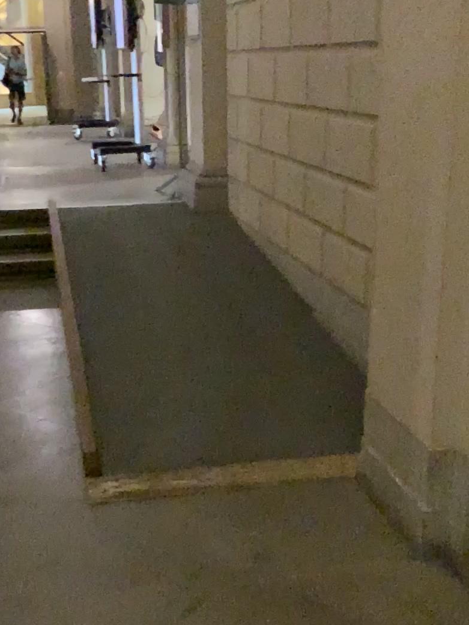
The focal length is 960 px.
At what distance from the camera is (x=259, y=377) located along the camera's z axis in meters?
4.25

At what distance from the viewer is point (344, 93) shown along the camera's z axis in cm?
443

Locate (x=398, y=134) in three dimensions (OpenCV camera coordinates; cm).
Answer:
(47, -51, 287)

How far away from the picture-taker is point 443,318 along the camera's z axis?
9.07 ft

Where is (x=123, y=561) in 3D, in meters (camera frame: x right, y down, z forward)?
(-0.33, 0.75, 2.83)

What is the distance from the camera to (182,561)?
2826 mm

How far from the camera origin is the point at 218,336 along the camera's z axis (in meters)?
4.70

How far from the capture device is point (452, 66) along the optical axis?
104 inches

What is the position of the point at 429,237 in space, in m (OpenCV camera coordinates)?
(0.56, -0.21, 2.82)

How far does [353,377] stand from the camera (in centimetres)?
428

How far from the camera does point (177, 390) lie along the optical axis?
409 centimetres

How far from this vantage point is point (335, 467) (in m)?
3.44
